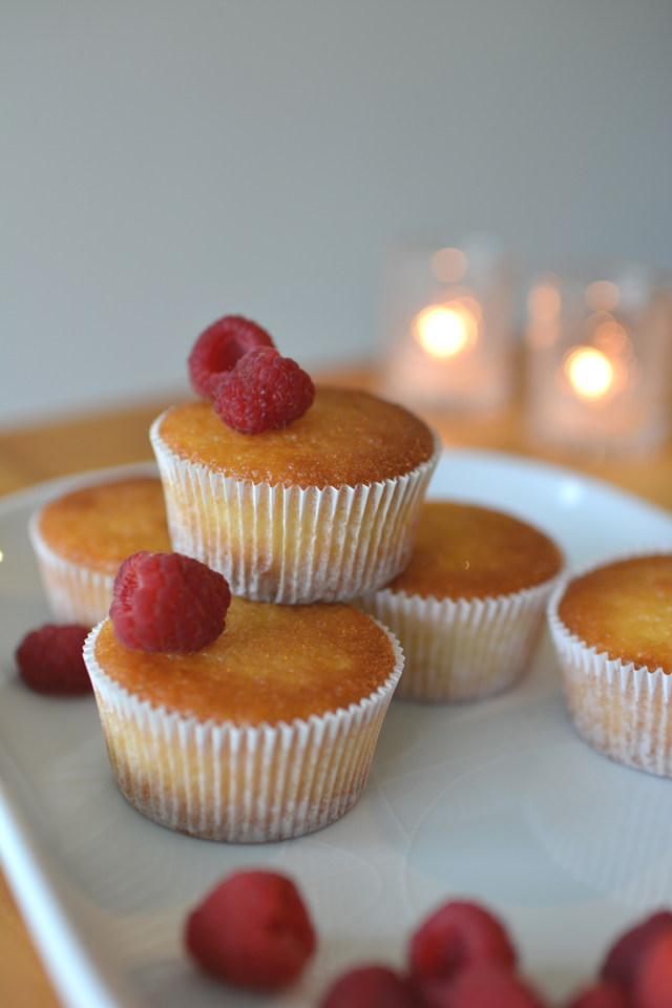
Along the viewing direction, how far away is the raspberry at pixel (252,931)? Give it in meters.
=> The camera is 0.262 meters from the raspberry at pixel (252,931).
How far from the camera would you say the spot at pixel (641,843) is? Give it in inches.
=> Estimated at 12.3 inches.
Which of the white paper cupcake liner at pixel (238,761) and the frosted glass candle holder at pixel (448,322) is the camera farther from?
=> I think the frosted glass candle holder.
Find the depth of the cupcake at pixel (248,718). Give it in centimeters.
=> The camera is 29.9 centimeters from the cupcake at pixel (248,718).
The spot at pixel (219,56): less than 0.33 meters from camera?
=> No
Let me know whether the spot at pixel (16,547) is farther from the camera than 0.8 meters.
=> No
